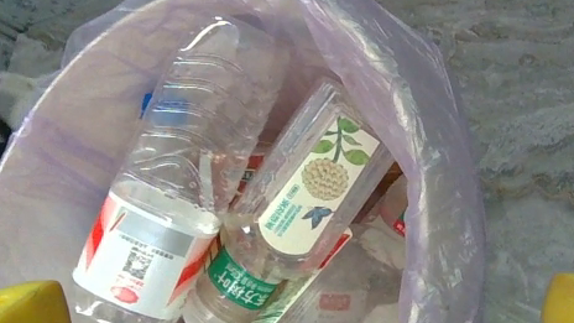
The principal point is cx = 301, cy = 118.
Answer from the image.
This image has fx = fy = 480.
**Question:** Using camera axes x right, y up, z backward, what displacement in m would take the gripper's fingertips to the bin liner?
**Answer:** (-0.155, 0.013, -0.223)

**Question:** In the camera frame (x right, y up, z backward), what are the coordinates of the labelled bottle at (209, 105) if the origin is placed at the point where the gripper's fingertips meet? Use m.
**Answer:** (-0.050, 0.042, -0.165)

